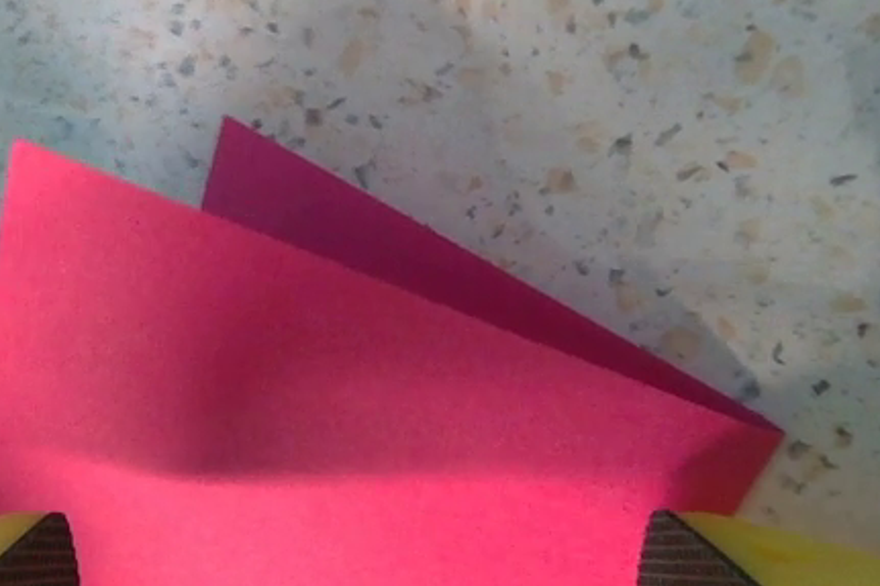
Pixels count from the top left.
Tell me how much farther the gripper must advance to line up with the paper at 358,509. (in centimetres) Reply in plain English.
Roughly 1.2 cm.
